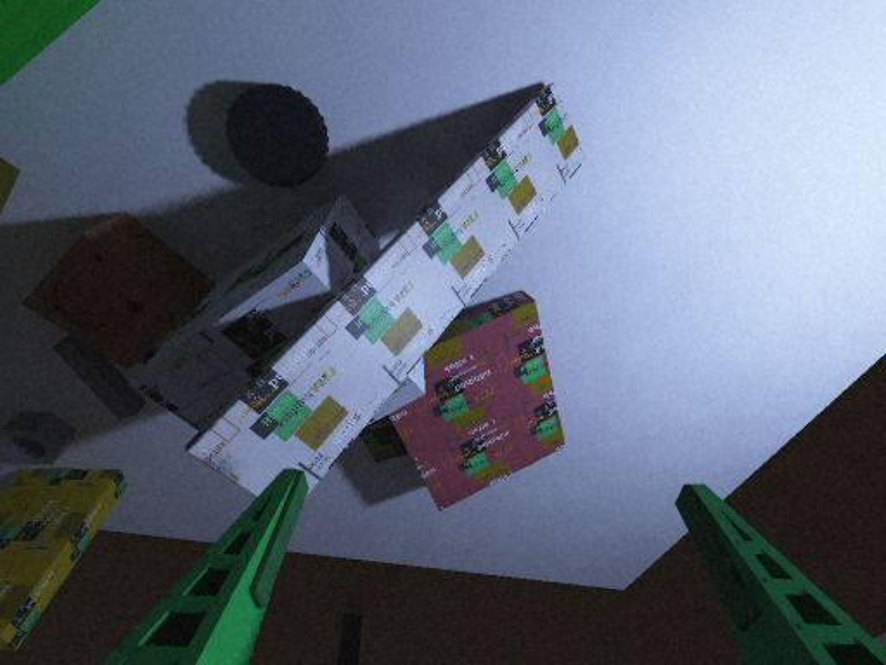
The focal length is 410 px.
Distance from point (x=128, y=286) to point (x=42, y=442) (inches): 7
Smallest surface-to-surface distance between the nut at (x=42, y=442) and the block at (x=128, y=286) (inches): 5
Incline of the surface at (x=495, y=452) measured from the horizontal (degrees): 15
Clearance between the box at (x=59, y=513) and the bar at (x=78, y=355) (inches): 3
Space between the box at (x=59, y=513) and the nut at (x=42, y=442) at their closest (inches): 1
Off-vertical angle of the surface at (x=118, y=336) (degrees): 90
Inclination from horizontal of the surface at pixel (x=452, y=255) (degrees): 40
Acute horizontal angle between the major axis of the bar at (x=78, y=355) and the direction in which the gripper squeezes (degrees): 76
